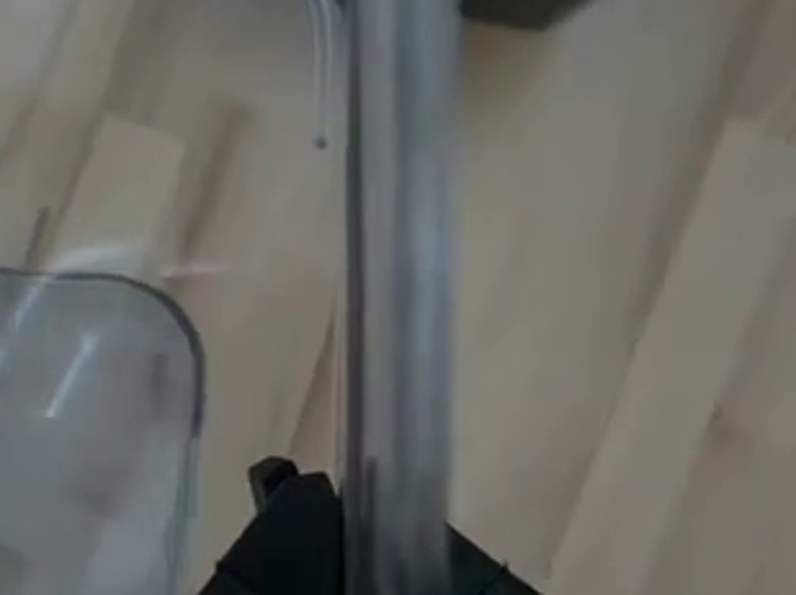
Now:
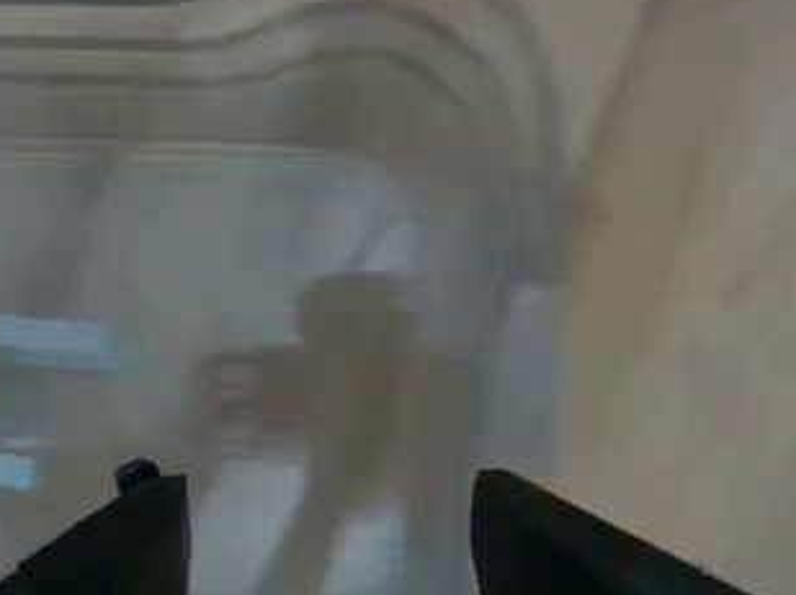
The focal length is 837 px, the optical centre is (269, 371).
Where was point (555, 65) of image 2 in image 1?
[340, 224]
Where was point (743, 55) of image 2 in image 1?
[461, 217]
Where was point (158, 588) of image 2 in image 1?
on the gripper
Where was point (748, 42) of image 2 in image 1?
[464, 209]
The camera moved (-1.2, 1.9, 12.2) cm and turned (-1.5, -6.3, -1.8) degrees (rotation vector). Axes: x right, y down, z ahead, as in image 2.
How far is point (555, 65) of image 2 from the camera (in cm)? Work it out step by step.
Match in image 1: (340, 224)
Lens distortion: small
Corrected for the turn = (340, 224) rotated by (1.5, 6.3, 1.8) degrees = (440, 203)
Parallax in y = 203 - 65 = 138 px
Pixels from centre = 203 - 371 = -168 px
Depth = (focal length * move down - pixels from centre * move ahead) / parallax = (837 * 1.9 - (-168) * 12.2) / 138 = (1590.3 - (-2049.6)) / 138 = 3639.9 / 138 = 26.4 cm
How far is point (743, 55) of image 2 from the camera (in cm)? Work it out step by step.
Match in image 1: (461, 217)
Lens distortion: small
Corrected for the turn = (461, 217) rotated by (1.5, 6.3, 1.8) degrees = (567, 197)
Parallax in x = 567 - 743 = -176 px
Pixels from centre = 567 - 269 = 298 px
Depth = (focal length * move right - pixels from centre * move ahead) / parallax = (837 * (-1.2) - 298 * 12.2) / (-176) = (-1004.4 - 3635.6) / (-176) = -4640 / (-176) = 26.4 cm
